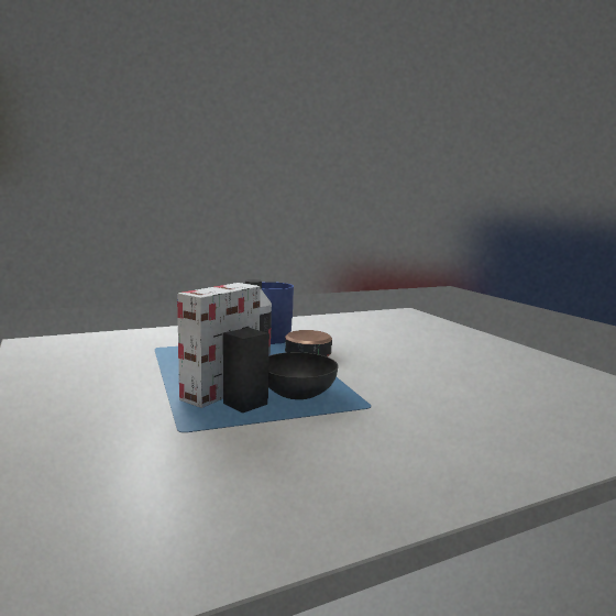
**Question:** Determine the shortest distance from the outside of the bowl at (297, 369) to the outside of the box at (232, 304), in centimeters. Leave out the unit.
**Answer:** 0.9

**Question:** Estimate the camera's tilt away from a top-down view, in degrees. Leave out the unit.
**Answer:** 78

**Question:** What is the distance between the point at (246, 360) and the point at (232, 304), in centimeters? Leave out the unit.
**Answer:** 8.8

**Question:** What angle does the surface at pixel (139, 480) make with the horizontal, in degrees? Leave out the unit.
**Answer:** 0

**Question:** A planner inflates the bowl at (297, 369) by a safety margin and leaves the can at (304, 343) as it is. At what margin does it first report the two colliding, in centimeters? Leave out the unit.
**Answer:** 8.9

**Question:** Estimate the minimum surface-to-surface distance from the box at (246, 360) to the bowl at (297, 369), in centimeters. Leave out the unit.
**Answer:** 0.7

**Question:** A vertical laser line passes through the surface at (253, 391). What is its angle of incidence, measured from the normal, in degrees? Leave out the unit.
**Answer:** 90

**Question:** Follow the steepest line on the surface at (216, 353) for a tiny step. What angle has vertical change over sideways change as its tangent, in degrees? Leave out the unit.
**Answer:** 90

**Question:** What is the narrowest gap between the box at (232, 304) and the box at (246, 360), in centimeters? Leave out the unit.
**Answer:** 1.2

